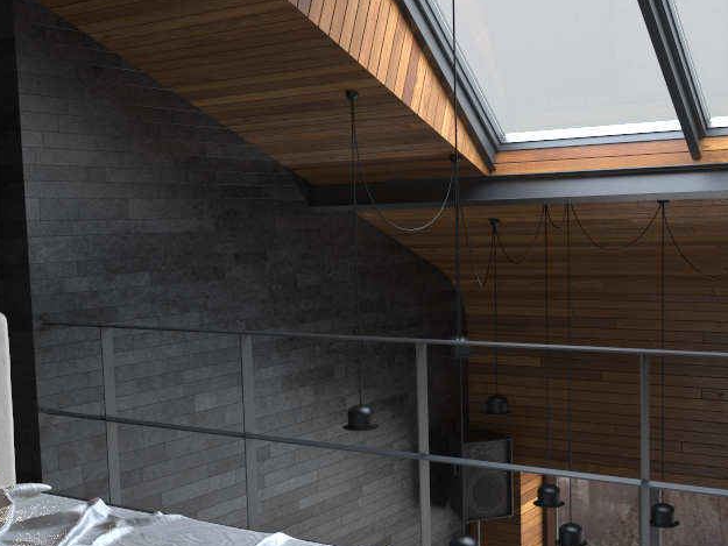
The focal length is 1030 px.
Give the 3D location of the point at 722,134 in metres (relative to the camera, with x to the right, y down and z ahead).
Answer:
(2.01, -0.77, 5.81)

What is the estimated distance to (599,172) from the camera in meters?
6.19

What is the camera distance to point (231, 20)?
17.2 ft

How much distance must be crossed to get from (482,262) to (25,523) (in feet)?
20.1

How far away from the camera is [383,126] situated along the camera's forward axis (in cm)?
614

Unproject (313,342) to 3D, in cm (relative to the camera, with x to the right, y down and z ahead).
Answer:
(-36, 50, 737)

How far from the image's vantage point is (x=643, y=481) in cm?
363

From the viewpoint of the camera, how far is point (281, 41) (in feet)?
17.5

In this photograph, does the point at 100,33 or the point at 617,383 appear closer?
the point at 100,33

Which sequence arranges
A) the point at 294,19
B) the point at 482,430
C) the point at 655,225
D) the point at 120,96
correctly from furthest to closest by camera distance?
the point at 482,430
the point at 655,225
the point at 120,96
the point at 294,19

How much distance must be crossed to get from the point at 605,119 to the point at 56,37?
3135 millimetres

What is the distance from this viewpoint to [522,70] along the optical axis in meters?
6.09

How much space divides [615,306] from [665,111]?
2711mm

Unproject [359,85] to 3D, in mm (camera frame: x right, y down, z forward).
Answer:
(-25, -1016, 5676)

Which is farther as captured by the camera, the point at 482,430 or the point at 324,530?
the point at 482,430

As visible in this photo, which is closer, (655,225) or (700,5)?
(700,5)

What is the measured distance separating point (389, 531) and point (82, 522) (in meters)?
5.90

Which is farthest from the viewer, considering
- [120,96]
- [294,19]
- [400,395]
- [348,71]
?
[400,395]

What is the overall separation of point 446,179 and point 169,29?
2130mm

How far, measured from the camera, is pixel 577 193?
623cm

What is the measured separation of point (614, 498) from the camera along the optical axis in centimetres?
901

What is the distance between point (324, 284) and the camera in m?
7.47

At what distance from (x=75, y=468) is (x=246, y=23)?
254 centimetres
